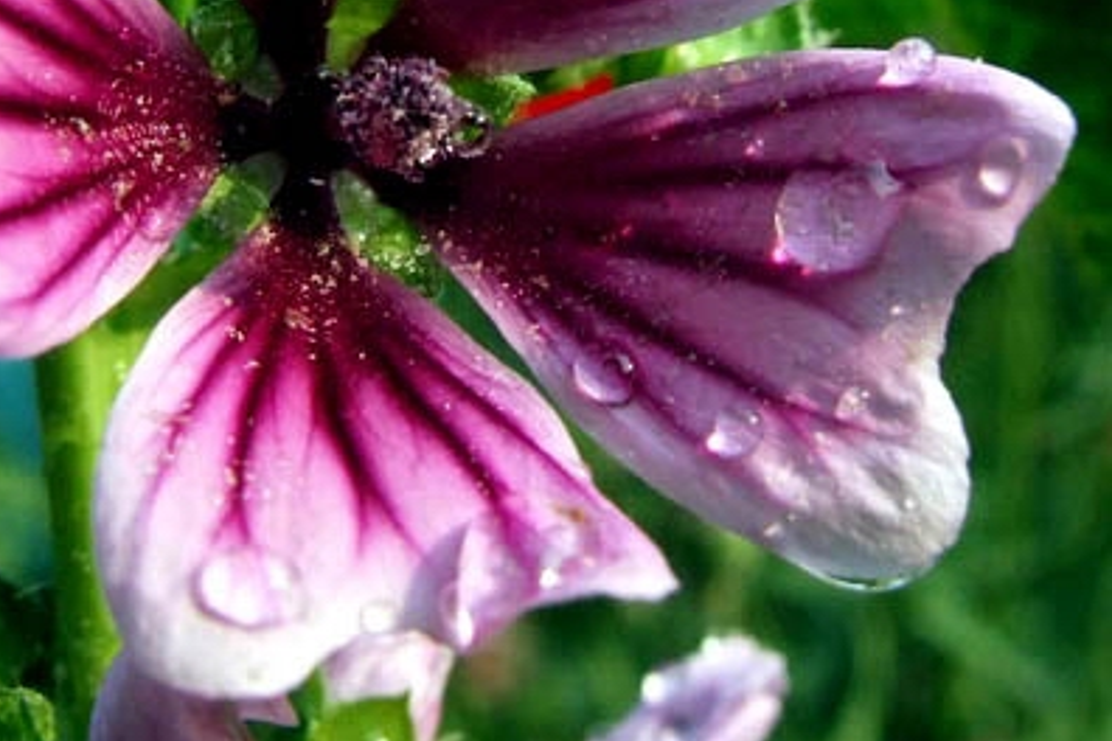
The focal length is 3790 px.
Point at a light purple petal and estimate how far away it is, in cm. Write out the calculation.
Pixel: (768, 282)
Opposite edges: (431, 237), (953, 298)
Span in pixels = sqrt((953 - 431)^2 + (298 - 237)^2) = 526 px
True span: about 1.8 cm
Distance from the camera = focal length * true span / span in pixels = 3790 * 1.8 / 526 = 13.0 cm
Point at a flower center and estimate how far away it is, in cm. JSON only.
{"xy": [355, 130], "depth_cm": 14.3}
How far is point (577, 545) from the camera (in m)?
0.12
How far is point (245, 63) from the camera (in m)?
0.14
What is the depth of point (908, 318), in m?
0.13
